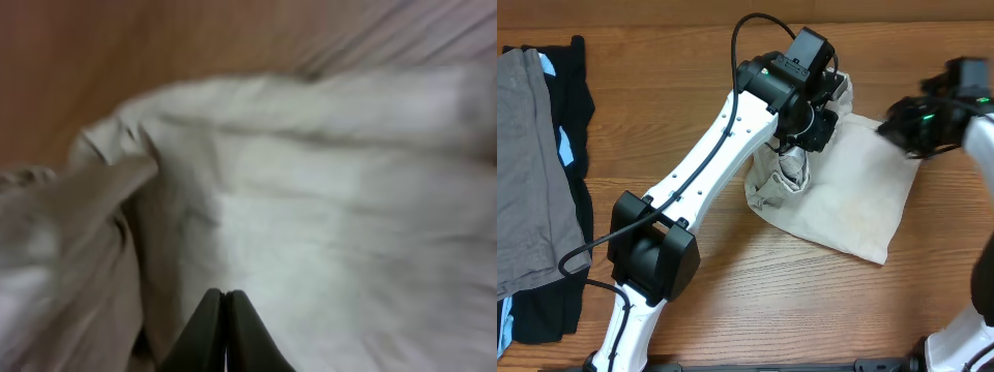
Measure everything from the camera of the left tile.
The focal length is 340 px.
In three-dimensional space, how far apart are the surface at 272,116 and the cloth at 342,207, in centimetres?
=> Best guess: 6.6 centimetres.
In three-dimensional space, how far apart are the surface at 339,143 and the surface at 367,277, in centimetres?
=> Best guess: 7.8 centimetres.
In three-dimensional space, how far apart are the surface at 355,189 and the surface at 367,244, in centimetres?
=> Best guess: 3.2 centimetres.
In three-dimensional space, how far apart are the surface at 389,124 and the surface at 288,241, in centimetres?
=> Best guess: 9.2 centimetres.
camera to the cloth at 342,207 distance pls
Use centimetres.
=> The depth is 18.8 centimetres.
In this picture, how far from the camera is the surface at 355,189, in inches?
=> About 7.1 inches from the camera.
